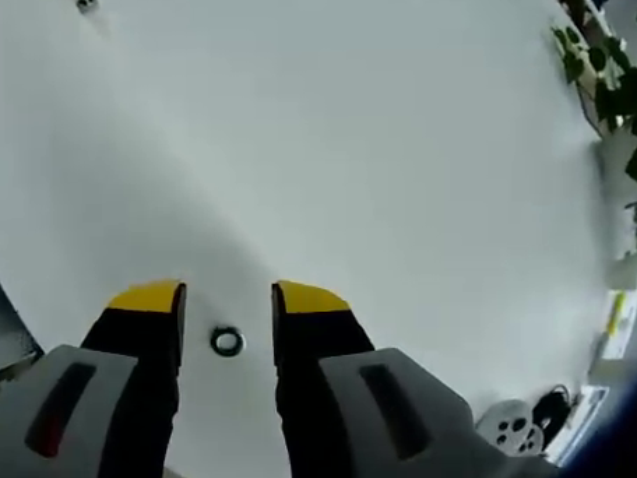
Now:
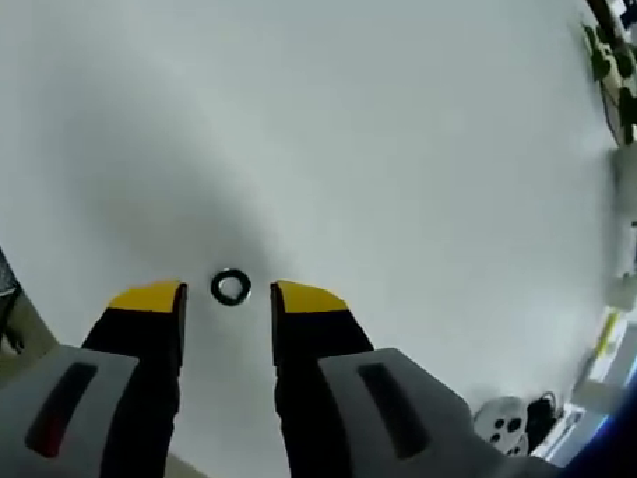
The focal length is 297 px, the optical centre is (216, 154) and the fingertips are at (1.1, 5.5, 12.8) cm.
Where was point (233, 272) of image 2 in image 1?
[229, 329]
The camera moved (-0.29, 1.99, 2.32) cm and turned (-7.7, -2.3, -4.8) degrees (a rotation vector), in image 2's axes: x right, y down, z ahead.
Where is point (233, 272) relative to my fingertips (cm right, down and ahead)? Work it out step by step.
In image 1: (229, 329)
Lens distortion: too large to triangulate
Depth ~ 13.5 cm
Right of the camera ~ 0.8 cm
Down from the camera ~ 5.7 cm
Offset = (right, down, depth) - fingertips = (0.8, 5.7, 13.5) - (1.1, 5.5, 12.8) = (-0.3, 0.2, 0.7) cm
Would the fingertips close on that exact spot? maybe
